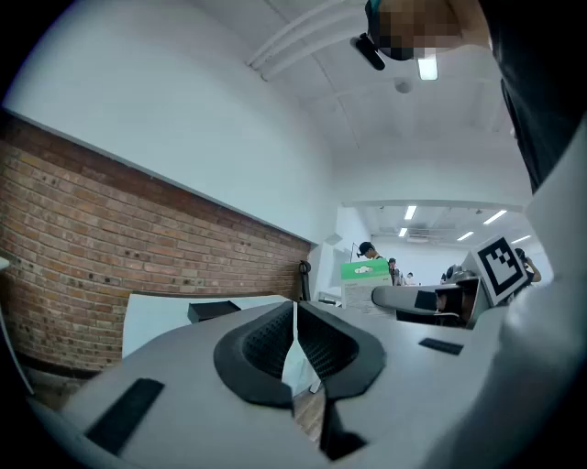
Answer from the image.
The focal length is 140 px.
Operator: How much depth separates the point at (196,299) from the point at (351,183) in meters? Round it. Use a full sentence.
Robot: The camera's distance to the point at (351,183) is greater than its distance to the point at (196,299) by 1.3 m.
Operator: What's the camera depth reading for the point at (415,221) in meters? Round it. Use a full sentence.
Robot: The z-distance from the camera to the point at (415,221) is 4.2 m.
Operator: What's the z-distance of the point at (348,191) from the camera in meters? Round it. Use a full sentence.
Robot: The camera sees the point at (348,191) at a depth of 2.0 m.
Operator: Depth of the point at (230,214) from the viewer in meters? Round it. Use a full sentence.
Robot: The picture puts the point at (230,214) at a depth of 1.0 m.
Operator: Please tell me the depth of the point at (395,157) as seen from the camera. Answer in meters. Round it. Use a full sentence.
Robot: Measured from the camera, the point at (395,157) is 1.7 m away.
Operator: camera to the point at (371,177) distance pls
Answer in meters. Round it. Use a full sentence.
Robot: The depth at the point at (371,177) is 1.9 m.
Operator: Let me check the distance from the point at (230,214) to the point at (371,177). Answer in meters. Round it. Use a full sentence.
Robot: The point at (230,214) and the point at (371,177) sit about 2.0 m from each other.
